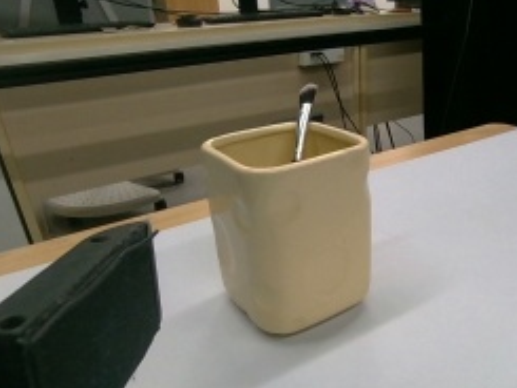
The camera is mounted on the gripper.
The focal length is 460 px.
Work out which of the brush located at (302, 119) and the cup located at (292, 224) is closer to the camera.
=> The cup, I think.
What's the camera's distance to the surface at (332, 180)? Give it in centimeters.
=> Its depth is about 24.7 cm.
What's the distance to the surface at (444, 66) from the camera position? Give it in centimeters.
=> Roughly 149.0 cm.
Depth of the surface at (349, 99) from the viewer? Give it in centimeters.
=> Roughly 175.9 cm.
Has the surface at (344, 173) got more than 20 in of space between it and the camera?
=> no
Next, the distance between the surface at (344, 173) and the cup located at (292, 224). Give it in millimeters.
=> That's roughly 41 mm.
